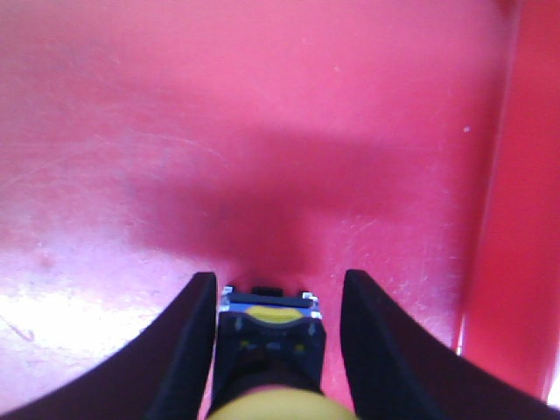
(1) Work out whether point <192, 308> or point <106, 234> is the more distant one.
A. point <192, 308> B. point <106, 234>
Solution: B
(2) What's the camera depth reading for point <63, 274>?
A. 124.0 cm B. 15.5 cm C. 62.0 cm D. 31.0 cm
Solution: B
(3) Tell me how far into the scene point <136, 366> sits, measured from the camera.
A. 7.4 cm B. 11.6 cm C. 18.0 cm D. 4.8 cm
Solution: A
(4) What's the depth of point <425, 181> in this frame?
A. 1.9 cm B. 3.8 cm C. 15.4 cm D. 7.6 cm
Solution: C
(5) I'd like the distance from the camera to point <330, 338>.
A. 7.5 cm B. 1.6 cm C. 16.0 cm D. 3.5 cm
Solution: C
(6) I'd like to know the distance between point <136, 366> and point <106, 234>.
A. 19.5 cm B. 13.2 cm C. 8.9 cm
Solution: C
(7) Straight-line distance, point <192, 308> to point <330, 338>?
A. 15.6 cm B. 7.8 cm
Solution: B
